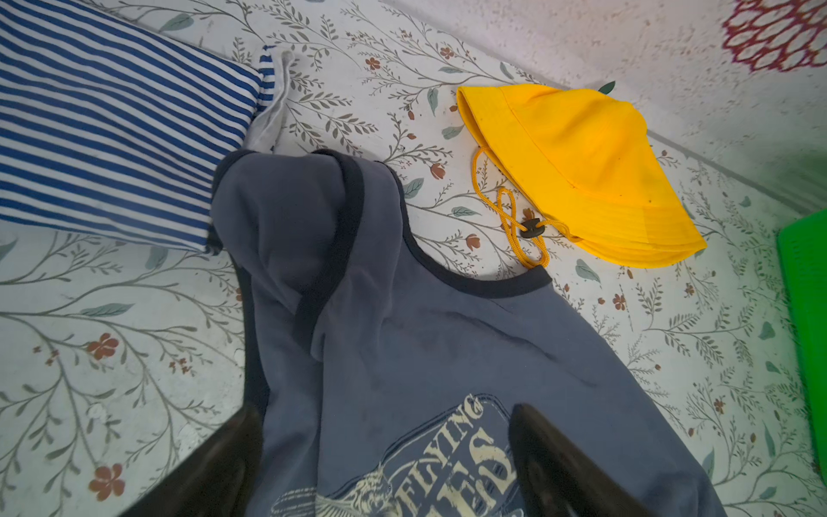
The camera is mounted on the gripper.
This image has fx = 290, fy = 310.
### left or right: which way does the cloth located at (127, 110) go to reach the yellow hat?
Right.

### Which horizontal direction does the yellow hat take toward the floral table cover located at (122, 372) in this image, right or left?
Left.

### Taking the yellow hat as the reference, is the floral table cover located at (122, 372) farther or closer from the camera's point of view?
Closer.

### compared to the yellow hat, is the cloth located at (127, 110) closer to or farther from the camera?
Closer.

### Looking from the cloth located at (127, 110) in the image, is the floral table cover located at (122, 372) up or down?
Down.

